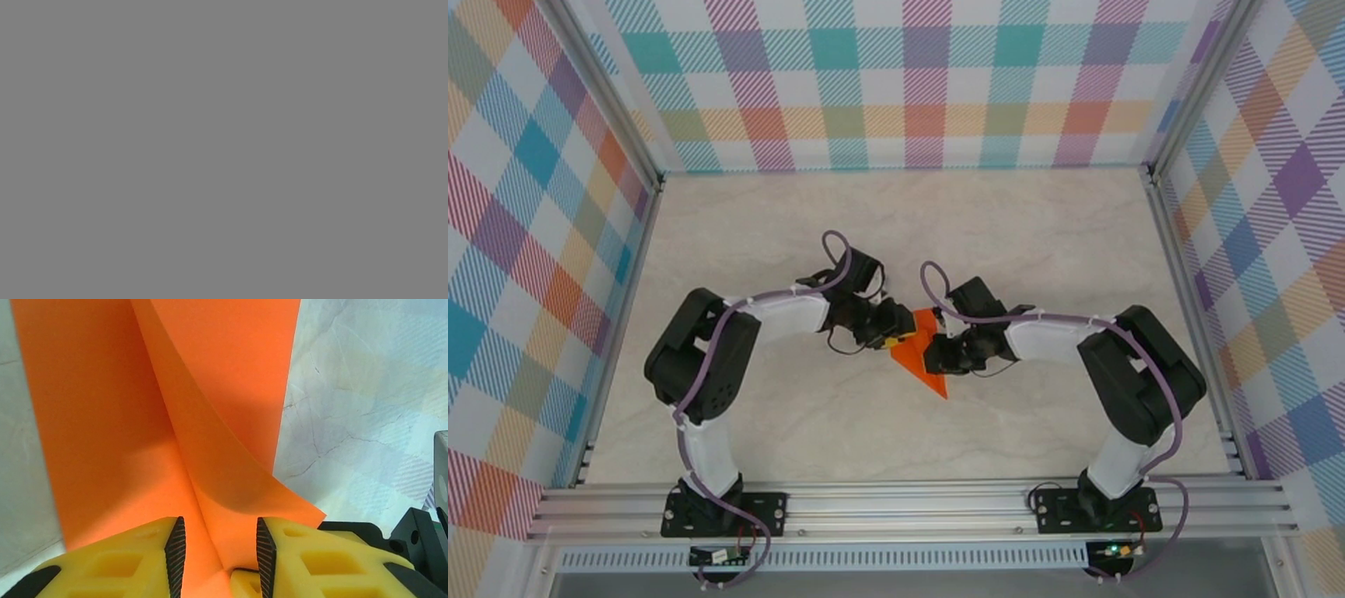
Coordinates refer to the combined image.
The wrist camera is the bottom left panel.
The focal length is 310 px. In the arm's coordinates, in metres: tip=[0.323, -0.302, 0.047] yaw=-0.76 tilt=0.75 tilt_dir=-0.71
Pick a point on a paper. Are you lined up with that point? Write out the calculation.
Paper: pixel (98, 407)
Going straight down, the gripper lands at: (170, 491)
Error right in the image ≈ -0.020 m
Error up in the image ≈ 0.039 m
Image right, in the arm's axes = (cos(yaw), sin(yaw)) = (cos(-0.76), sin(-0.76)) = (0.725, -0.689)
Image up, in the arm's axes = (-sin(yaw), cos(yaw)) = (0.689, 0.725)
Move = error right × image right + error up × image up = -0.020 × (0.725, -0.689) + 0.039 × (0.689, 0.725) = (0.012, 0.042) m
New position = tip + move = (0.323, -0.302) + (0.012, 0.042) = (0.335, -0.260) m
Length of the move = √(0.012² + 0.042²) = 0.044 m
Lined up (within 0.02 m)? 0.044 ≥ 0.02, so no
